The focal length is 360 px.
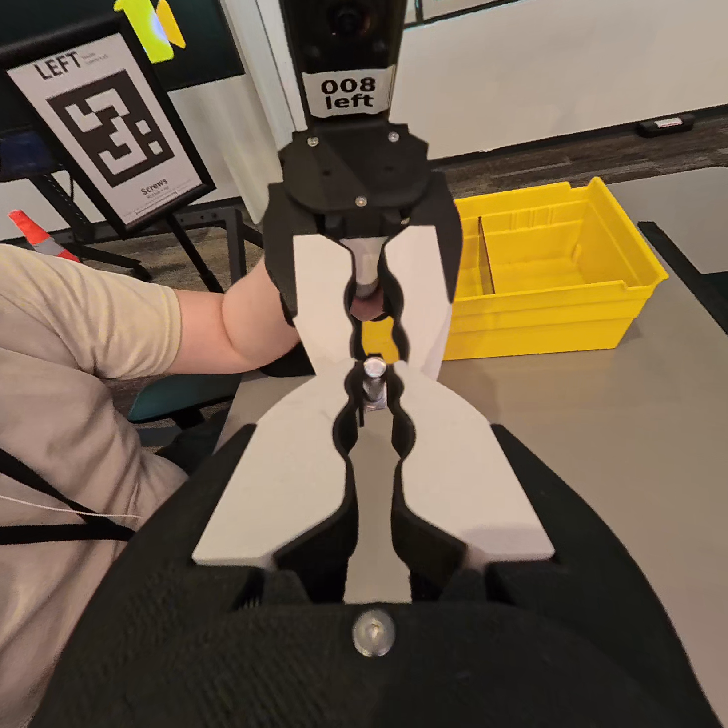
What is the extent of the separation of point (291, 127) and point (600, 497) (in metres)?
2.81

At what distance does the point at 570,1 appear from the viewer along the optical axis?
6.614ft

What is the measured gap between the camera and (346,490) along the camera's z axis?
0.248 ft

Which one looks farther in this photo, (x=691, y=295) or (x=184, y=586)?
(x=691, y=295)

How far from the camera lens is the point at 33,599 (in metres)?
0.30

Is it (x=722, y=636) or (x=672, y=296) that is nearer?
(x=722, y=636)

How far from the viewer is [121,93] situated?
732 mm

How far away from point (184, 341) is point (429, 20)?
2.72m

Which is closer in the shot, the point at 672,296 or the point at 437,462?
the point at 437,462

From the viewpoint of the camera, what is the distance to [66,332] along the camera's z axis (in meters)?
0.36

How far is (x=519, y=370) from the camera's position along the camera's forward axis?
40.3 cm

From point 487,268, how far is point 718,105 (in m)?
3.15

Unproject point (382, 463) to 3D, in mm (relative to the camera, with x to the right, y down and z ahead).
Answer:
(21, 105, 364)

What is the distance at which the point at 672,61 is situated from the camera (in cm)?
213.1

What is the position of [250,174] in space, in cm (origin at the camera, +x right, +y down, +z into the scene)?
(-76.2, -128.4, 257.6)

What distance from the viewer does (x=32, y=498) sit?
32.2 cm

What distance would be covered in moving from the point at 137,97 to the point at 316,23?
84.5 centimetres
